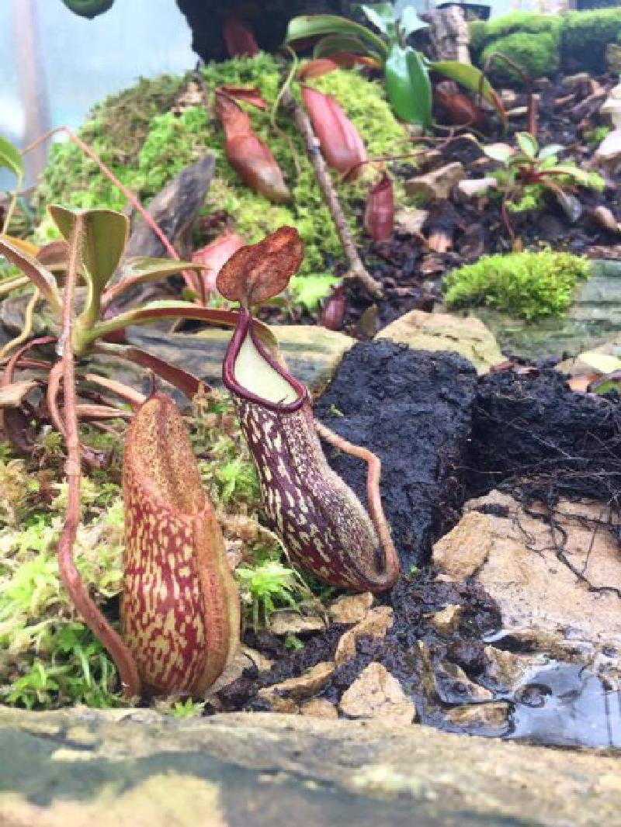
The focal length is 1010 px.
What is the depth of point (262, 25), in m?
0.995
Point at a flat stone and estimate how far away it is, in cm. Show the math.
Position in the image: (445, 337)
Edge pixels: (387, 325), (504, 356)
Size in the image = sqrt((504 - 387)**2 + (356 - 325)**2) = 121 px
True size ~ 8.0 cm
Depth = focal length * true size / size in the image = 1010 * 8.0 / 121 = 66.8 cm
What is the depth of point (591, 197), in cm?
89.2
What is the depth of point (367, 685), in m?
0.377
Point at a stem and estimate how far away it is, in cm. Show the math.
Position in the image: (74, 491)
Edge pixels: (78, 213), (127, 697)
Size in the image = sqrt((127 - 78)**2 + (697 - 213)**2) = 486 px
True size ~ 16.5 cm
Depth = focal length * true size / size in the image = 1010 * 16.5 / 486 = 34.3 cm
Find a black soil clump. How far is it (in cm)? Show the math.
Position in the image: (404, 435)
Edge pixels: (384, 340), (427, 559)
Size in the image = sqrt((427 - 384)**2 + (559 - 340)**2) = 223 px
True size ~ 11.1 cm
Depth = focal length * true size / size in the image = 1010 * 11.1 / 223 = 50.3 cm
